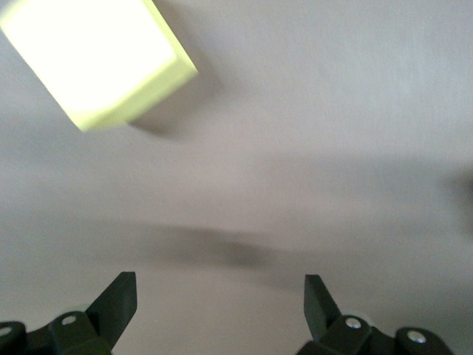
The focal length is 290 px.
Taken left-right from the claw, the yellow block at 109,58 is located 50 mm left.
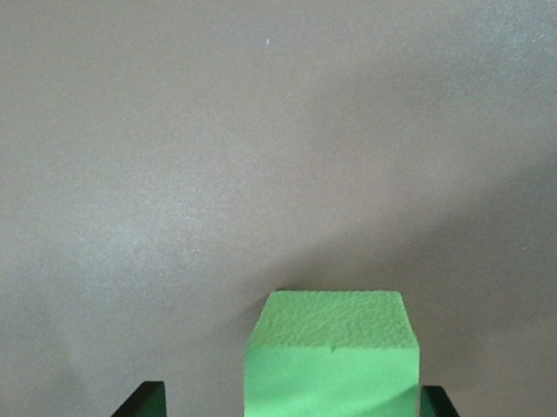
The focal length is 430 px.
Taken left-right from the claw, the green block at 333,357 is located 15 mm right.
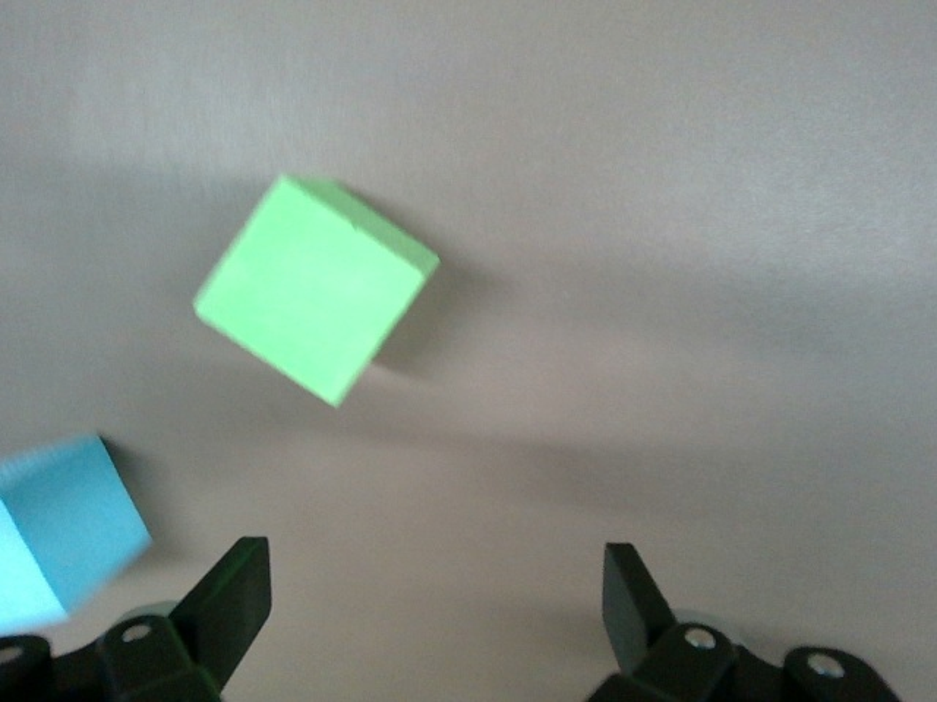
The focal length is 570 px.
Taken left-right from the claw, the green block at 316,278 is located 44 mm left.
